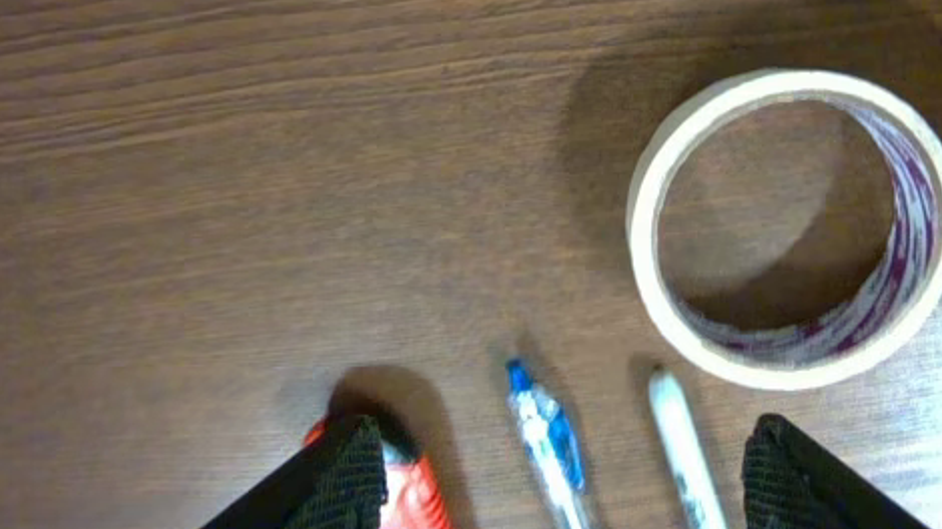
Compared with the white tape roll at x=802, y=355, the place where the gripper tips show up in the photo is lower.
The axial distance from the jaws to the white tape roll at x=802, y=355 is 8.5 centimetres.
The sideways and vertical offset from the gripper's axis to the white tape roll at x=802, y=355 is 7.0 centimetres to the right and 5.0 centimetres down.
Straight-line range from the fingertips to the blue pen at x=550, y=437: 12.6 centimetres.
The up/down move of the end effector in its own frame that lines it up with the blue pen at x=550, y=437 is 8.8 centimetres down.
